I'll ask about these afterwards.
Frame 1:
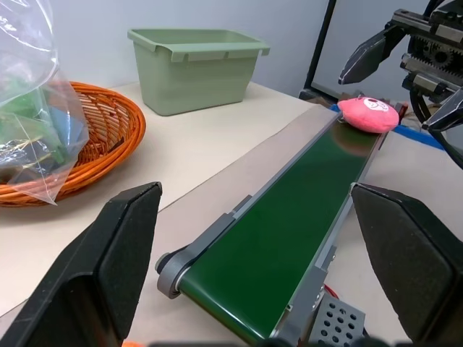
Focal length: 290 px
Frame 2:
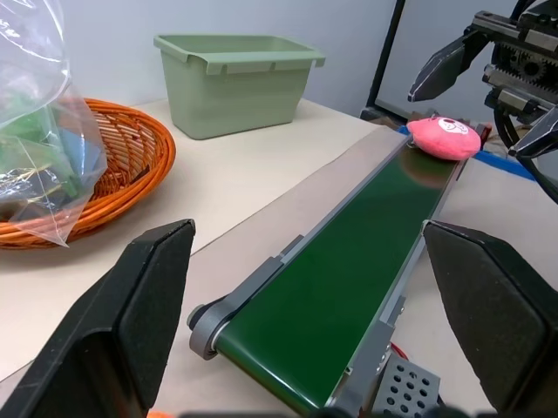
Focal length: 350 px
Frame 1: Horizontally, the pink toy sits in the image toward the right.
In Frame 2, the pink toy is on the right.
